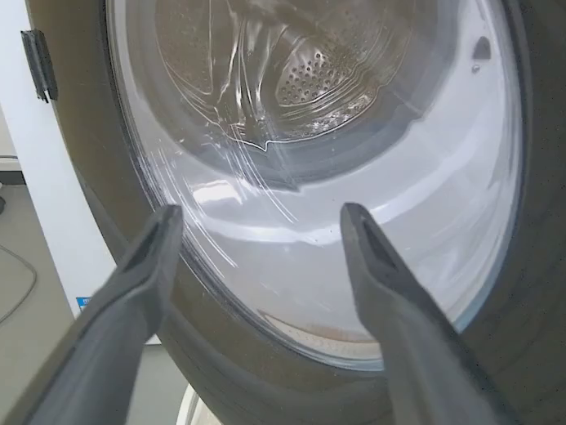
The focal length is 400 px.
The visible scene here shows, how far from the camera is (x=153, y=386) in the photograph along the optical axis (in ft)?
1.995

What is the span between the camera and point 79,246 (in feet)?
1.644

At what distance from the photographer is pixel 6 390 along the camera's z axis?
0.591 meters

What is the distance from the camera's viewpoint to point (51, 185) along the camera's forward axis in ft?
1.465

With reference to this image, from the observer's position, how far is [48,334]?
67.3cm

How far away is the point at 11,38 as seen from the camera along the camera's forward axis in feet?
1.133

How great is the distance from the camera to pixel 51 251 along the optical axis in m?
0.503

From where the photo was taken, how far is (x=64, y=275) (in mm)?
529
